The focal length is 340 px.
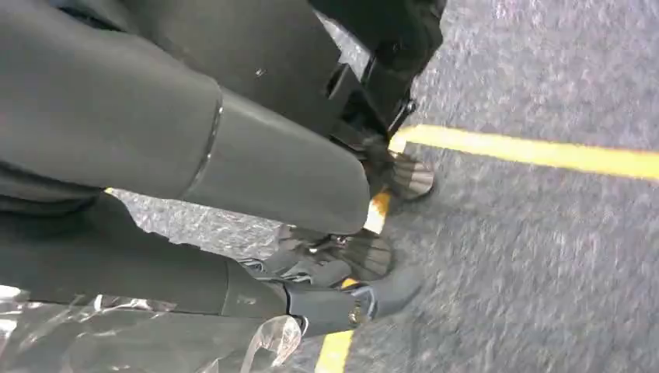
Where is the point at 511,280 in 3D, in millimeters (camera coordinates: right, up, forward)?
(344, -173, 633)

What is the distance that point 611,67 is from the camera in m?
0.701

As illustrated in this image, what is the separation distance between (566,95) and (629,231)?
294mm

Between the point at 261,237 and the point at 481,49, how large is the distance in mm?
659

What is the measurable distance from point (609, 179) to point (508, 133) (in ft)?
0.661

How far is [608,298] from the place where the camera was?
0.591 meters

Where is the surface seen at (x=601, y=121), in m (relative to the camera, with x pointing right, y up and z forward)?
(0.552, 0.137, 0.676)

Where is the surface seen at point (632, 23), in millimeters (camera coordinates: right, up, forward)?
(651, 356, 718)

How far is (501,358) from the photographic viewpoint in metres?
0.601

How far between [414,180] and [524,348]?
1.194 ft

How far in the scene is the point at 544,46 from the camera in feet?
2.437

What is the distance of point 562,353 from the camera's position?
0.585 m

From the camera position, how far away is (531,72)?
2.404 feet

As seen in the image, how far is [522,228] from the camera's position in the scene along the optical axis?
2.141ft

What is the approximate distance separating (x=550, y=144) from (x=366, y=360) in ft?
1.874

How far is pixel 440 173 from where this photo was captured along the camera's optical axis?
71.4cm

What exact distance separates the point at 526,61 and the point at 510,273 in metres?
0.469

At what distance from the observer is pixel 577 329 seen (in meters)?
0.588
